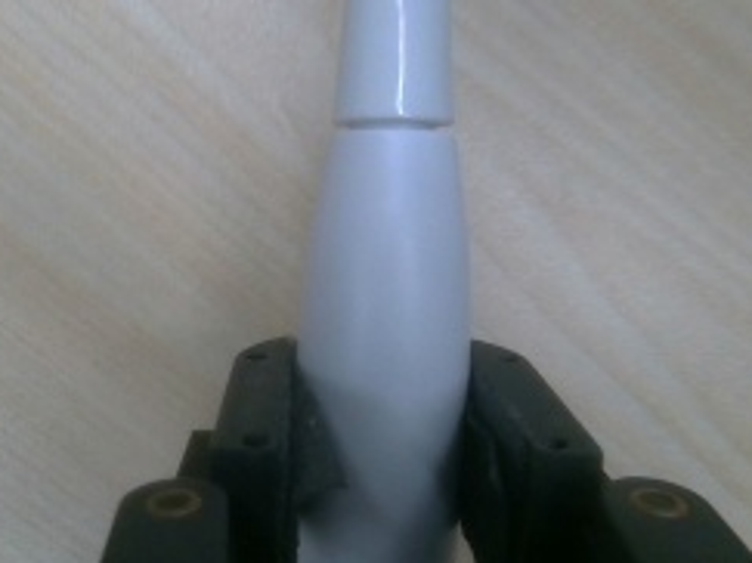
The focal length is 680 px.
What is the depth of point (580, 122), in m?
0.124
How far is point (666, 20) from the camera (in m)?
0.122
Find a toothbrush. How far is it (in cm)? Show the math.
Location: (382, 329)
Opposite edges: (301, 345), (468, 347)
Apparent size = sqrt((468 - 301)^2 + (347 - 345)^2) = 167 px
Physical size ≈ 2.2 cm
Depth = focal length * physical size / apparent size = 680 * 2.2 / 167 = 9.0 cm
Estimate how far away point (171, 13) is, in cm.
12.1
